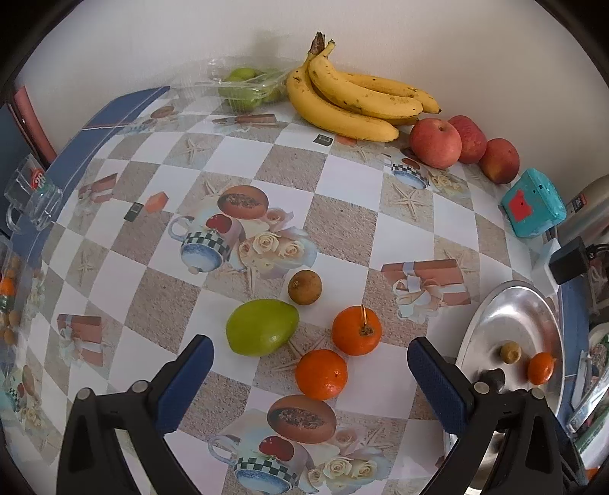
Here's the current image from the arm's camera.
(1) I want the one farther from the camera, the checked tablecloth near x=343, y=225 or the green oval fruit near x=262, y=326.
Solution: The checked tablecloth
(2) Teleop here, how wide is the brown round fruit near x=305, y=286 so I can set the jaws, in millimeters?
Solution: 26 mm
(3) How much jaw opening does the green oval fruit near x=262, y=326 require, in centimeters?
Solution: 4.9 cm
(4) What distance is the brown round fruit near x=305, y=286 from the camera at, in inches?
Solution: 6.7 in
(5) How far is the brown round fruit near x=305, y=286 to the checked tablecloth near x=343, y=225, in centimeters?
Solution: 7.9 cm
